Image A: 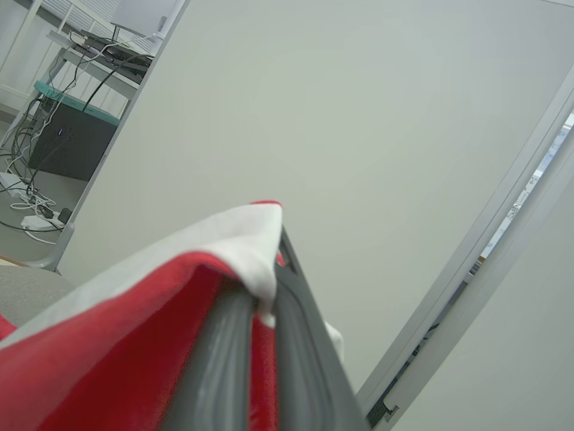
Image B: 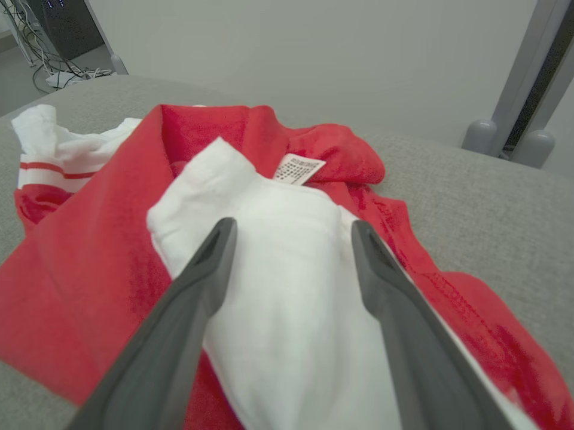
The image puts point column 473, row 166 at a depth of 214 millimeters.
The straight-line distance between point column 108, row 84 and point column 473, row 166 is 457 millimeters.
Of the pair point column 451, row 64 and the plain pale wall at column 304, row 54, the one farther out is the plain pale wall at column 304, row 54.
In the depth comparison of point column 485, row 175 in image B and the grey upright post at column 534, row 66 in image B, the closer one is point column 485, row 175 in image B.
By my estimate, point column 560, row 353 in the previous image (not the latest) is 468 millimeters from the camera.
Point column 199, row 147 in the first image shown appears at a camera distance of 817 millimeters.
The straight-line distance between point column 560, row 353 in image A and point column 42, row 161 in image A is 2434 millimeters.
